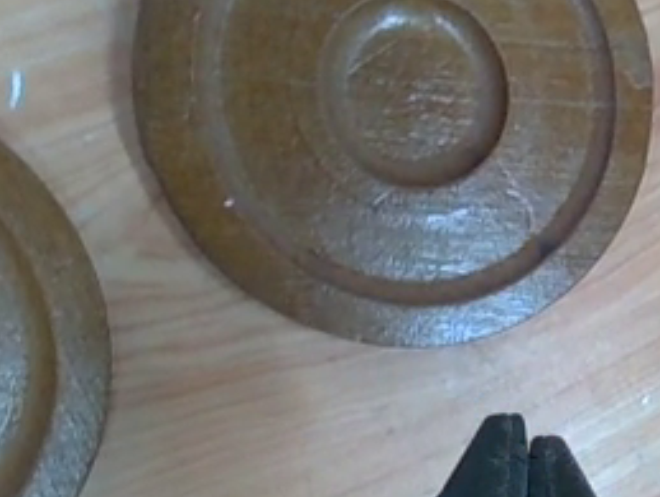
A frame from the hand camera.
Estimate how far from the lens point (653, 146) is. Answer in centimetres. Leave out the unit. 23
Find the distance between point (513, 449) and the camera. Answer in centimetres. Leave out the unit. 13
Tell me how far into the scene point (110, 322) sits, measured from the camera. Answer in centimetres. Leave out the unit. 21
